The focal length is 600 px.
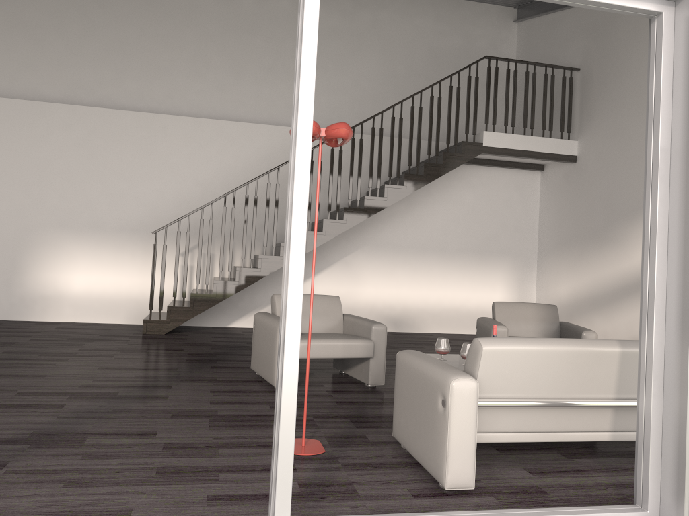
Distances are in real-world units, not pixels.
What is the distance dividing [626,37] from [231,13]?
5.99 metres

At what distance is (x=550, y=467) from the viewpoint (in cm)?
317

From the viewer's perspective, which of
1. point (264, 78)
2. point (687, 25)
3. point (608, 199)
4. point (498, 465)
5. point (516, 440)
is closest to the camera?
point (687, 25)

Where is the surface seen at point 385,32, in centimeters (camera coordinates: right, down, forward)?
(71, -351, 1033)

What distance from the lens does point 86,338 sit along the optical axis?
676cm

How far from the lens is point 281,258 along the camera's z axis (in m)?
7.81

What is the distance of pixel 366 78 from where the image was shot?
402 inches

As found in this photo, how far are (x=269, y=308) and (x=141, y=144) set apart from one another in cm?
297

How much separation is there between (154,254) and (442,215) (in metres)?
4.39

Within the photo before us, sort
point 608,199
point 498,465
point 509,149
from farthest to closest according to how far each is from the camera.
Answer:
point 509,149, point 608,199, point 498,465

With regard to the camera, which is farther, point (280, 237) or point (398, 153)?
point (280, 237)

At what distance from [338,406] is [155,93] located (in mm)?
6930

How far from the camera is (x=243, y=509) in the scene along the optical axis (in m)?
2.43

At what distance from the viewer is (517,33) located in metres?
10.8

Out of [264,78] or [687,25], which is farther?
[264,78]

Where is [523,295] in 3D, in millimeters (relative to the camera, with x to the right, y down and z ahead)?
(2895, 986, 9628)

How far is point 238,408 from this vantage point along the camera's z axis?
4.05m

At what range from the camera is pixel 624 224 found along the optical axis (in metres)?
7.69

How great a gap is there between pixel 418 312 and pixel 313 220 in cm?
217

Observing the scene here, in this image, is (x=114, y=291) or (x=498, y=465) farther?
(x=114, y=291)

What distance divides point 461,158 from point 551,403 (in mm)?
5912

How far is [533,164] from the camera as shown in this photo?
9.62 metres

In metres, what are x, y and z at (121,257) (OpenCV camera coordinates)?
(-3.12, 0.32, 8.34)
